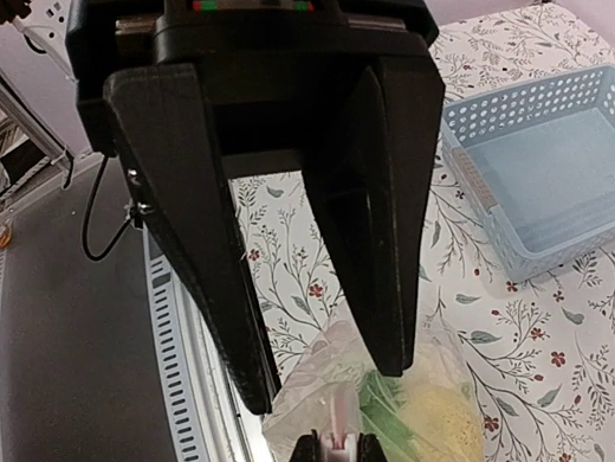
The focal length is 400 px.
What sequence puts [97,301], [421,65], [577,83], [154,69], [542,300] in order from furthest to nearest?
[97,301] > [577,83] > [542,300] > [421,65] > [154,69]

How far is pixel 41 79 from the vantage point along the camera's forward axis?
1.796ft

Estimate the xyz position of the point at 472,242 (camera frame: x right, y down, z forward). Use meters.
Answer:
(0.184, 0.012, 0.426)

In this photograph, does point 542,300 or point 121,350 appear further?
point 121,350

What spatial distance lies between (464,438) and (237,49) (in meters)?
0.247

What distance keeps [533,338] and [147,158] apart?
40.4 centimetres

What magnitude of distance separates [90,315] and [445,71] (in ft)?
2.094

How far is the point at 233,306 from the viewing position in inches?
3.19

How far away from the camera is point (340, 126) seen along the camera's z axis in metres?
0.112

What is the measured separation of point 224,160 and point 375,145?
2.06 inches

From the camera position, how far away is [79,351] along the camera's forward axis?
0.481 metres

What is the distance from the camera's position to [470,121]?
0.454 m

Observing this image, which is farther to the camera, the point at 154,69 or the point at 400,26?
the point at 400,26

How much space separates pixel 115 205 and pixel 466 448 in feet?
1.922

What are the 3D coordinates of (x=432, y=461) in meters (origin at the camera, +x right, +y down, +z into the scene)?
(0.071, 0.134, 0.201)

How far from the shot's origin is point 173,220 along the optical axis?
0.076 meters

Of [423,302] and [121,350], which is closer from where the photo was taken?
[423,302]

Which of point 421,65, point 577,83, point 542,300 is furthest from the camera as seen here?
point 577,83

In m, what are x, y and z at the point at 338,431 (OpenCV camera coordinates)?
(0.007, 0.048, 0.089)

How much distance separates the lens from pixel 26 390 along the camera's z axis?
18.54 inches

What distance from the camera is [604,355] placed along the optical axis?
0.323 meters

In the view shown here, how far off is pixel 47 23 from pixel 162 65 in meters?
0.369

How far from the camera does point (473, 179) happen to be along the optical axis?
37.2 cm
